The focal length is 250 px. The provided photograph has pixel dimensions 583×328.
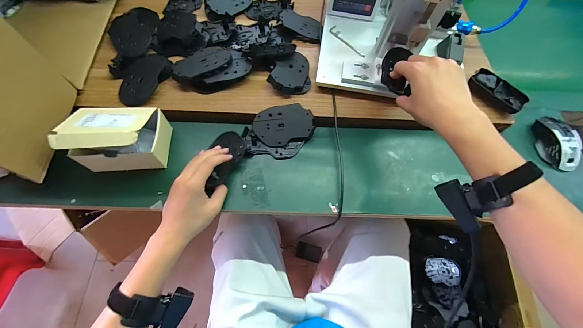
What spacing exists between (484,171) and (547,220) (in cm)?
7.0

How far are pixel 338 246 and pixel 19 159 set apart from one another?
0.66 meters

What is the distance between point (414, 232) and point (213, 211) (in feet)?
2.26

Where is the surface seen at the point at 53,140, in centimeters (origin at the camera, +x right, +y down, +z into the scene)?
(-32.8, -3.2, 34.3)

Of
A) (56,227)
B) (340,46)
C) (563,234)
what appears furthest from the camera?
(56,227)

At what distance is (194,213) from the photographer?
0.38 m

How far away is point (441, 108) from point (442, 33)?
0.31m

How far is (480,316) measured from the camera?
0.71 metres

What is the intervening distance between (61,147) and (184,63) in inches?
9.88

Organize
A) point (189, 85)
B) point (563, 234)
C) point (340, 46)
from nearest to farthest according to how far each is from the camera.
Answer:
point (563, 234)
point (189, 85)
point (340, 46)

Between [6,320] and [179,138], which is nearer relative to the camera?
[179,138]

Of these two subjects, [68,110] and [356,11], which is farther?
[356,11]

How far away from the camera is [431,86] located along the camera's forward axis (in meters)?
0.34

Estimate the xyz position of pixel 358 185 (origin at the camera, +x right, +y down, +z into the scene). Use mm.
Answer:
(124, 41, 464)

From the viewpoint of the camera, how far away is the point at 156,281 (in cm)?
35.2

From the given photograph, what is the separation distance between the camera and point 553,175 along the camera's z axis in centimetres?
48.3

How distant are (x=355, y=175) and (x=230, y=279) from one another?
323 millimetres

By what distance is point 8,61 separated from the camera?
0.33 meters

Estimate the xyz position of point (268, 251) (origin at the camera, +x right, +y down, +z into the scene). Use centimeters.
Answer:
(-5.1, 19.7, 56.0)

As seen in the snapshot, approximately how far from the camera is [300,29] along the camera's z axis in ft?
1.83

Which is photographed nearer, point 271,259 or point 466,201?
point 466,201

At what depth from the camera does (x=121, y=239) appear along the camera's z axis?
3.115 feet

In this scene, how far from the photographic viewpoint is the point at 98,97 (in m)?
0.47
